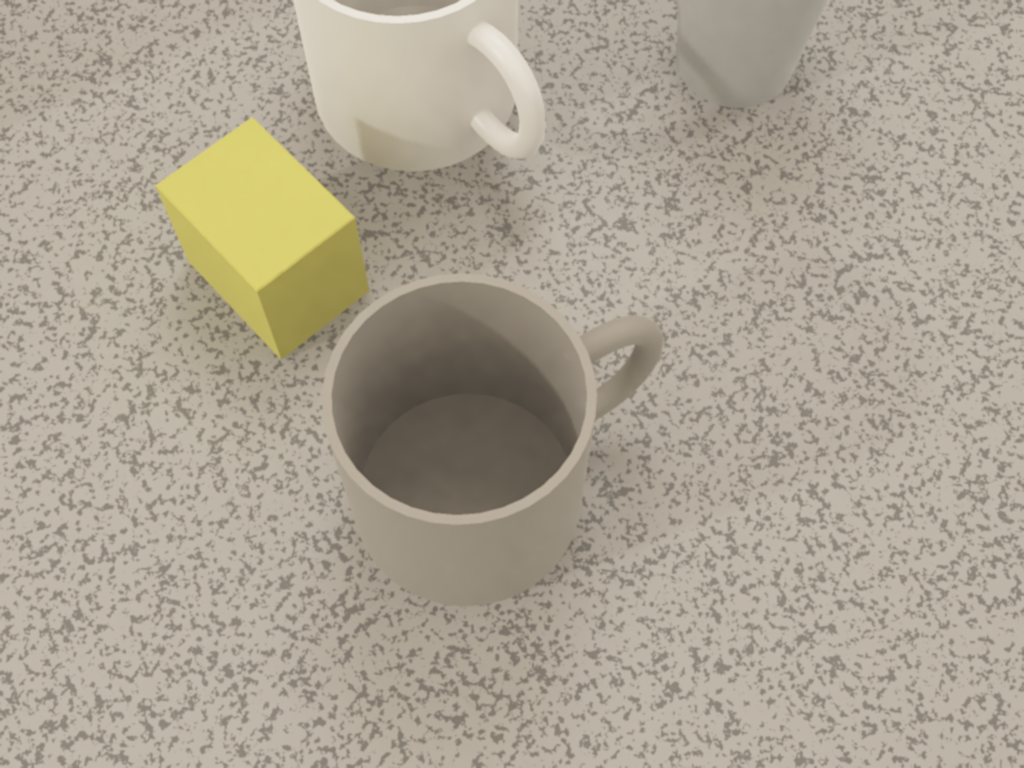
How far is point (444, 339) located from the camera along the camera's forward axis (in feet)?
1.524

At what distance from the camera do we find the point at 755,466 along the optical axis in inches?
19.72

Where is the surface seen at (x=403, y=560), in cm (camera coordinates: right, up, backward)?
(-3.6, -5.9, -44.3)

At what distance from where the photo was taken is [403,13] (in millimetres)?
585

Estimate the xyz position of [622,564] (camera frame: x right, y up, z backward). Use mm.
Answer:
(41, -66, -485)

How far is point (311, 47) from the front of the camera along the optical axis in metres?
0.512

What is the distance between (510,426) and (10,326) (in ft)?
0.668

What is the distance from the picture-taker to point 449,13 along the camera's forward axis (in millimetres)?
472

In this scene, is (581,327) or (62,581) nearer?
(62,581)

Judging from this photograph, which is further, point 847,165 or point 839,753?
point 847,165

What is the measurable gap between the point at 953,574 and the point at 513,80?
0.242 meters

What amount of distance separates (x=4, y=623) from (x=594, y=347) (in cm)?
23.5

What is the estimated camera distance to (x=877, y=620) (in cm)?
47.6

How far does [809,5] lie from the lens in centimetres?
50.7

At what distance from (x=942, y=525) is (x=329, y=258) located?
0.816ft

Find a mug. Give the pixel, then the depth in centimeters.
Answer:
(471,430), 50.2 centimeters

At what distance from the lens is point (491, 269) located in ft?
1.758

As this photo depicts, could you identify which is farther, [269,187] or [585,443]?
[269,187]
